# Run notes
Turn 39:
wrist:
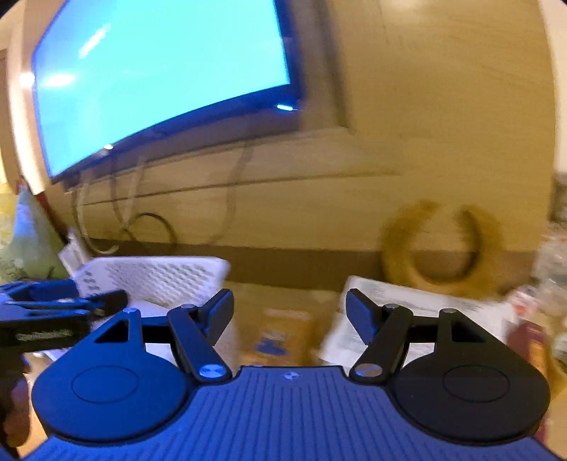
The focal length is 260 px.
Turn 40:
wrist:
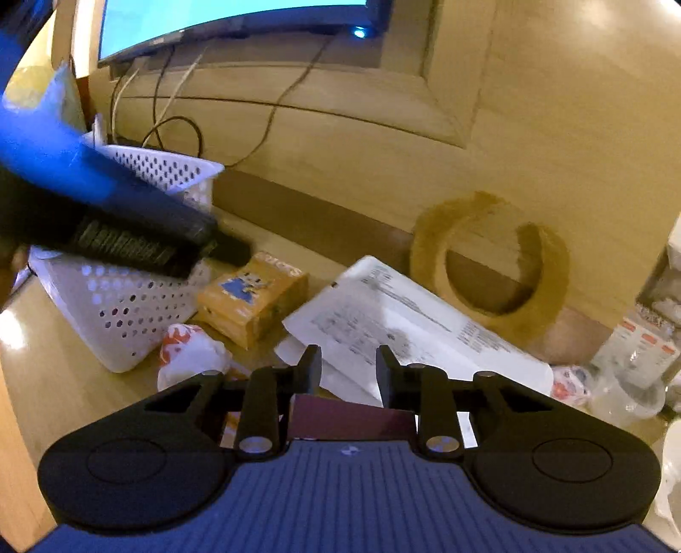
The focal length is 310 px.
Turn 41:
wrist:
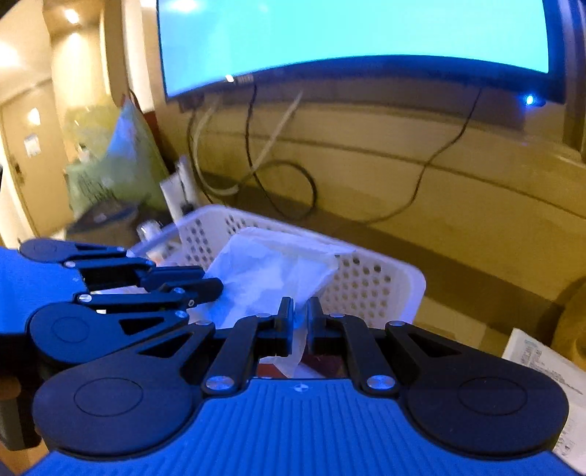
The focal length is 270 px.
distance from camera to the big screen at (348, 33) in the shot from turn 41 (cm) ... 24.9
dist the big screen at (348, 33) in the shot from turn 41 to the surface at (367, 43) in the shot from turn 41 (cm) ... 2.9
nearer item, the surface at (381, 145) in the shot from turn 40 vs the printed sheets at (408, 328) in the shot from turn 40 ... printed sheets at (408, 328) in the shot from turn 40
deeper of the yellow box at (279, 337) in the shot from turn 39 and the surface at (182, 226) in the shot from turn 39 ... surface at (182, 226) in the shot from turn 39
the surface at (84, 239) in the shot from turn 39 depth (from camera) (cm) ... 71.8
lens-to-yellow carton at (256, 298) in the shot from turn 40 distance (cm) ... 32.7
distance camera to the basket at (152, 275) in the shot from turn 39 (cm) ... 36.7
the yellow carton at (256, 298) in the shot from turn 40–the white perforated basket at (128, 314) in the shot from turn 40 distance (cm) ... 13.6
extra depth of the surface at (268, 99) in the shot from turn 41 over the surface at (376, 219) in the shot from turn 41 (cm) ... 6.3
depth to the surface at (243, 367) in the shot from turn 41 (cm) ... 6.2
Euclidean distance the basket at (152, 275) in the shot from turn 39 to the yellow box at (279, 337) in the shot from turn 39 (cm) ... 21.5
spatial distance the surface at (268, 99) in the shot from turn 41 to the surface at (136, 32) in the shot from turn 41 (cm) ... 140.9
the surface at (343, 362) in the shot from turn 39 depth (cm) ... 29.4
